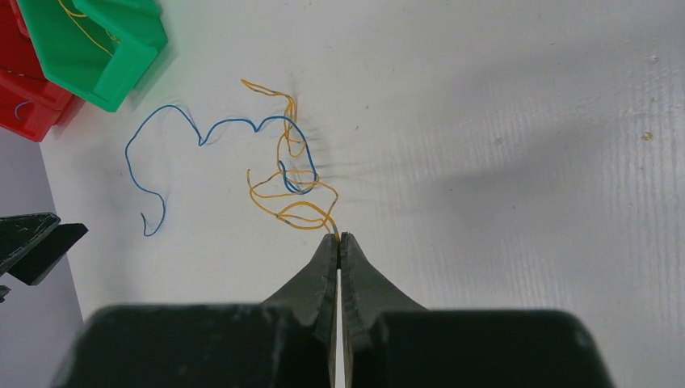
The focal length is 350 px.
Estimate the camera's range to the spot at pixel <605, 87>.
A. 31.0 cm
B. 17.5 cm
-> B
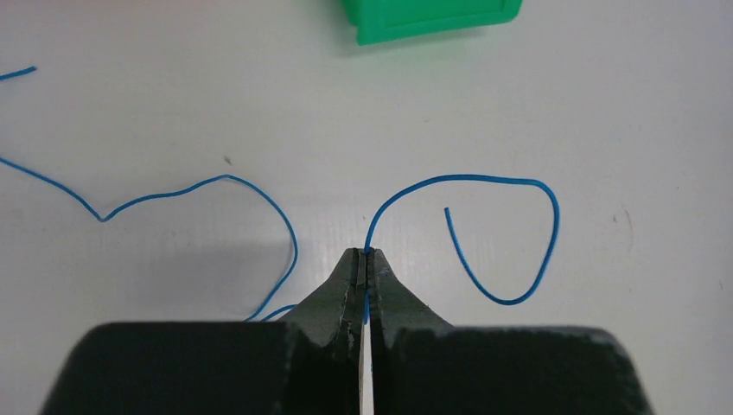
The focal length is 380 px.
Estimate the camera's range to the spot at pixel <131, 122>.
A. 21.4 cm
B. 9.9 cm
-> A
